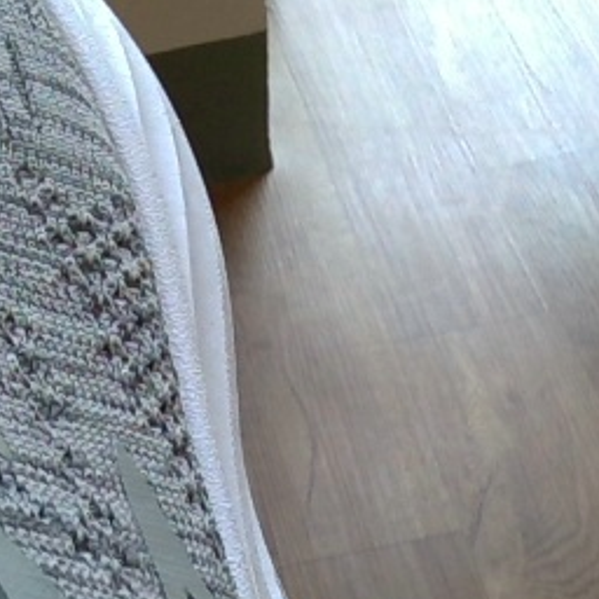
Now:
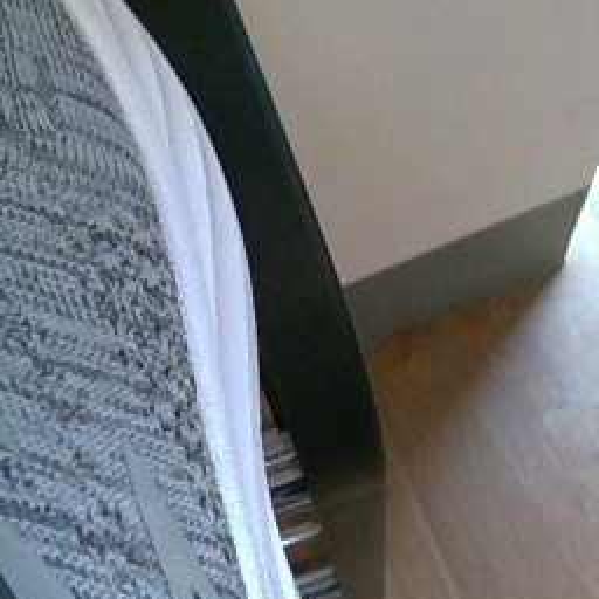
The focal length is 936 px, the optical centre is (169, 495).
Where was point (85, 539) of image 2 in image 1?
moved
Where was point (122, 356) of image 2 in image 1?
moved
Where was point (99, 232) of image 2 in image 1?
moved
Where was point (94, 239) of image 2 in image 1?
moved
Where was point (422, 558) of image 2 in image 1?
hidden
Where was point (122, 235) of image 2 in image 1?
moved
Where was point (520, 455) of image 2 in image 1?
hidden
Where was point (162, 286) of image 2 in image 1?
moved
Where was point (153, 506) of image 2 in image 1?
moved
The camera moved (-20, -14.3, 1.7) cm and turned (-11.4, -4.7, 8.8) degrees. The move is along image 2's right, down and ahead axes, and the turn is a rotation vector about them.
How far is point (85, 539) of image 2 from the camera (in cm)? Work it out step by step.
Same point in image 1: it moved, so can't triangulate
Depth by eye: about 7.8 cm
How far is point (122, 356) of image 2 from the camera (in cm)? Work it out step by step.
Same point in image 1: it moved, so can't triangulate
Depth by eye: about 9.4 cm
